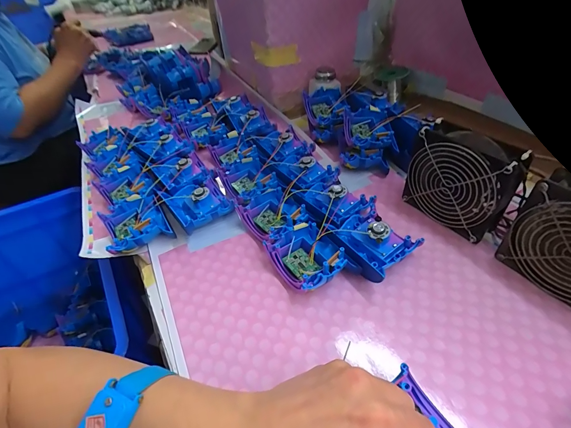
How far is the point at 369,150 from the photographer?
50.1cm

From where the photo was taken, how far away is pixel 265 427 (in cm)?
17.5

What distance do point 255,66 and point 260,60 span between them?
0.032m

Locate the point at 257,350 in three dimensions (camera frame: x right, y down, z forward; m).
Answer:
(-0.028, 0.138, 0.314)

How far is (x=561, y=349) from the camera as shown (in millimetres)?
300

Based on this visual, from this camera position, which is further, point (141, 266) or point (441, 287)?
point (141, 266)

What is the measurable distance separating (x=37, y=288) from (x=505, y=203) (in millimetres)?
972

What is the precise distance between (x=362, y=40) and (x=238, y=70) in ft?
0.914

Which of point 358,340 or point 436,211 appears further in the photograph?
point 436,211

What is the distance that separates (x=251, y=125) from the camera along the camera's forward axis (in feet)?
1.953

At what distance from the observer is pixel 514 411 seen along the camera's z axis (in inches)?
10.32

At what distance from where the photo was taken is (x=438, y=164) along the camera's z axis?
0.392 m

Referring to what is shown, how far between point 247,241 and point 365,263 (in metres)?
0.162

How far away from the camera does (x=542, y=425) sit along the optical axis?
10.02 inches

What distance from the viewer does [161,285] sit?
1.254ft

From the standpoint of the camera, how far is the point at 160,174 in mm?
479

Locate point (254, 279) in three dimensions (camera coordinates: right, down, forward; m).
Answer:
(-0.038, 0.080, 0.380)

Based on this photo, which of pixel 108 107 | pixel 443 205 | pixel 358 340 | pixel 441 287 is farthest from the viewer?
pixel 108 107

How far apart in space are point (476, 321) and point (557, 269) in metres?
0.099

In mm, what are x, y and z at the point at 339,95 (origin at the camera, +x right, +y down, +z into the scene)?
(103, -227, 596)

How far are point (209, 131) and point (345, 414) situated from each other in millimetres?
507

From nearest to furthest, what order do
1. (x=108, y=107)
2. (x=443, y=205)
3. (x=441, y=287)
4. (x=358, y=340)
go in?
(x=358, y=340) → (x=441, y=287) → (x=443, y=205) → (x=108, y=107)

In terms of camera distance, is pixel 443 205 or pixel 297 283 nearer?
pixel 297 283
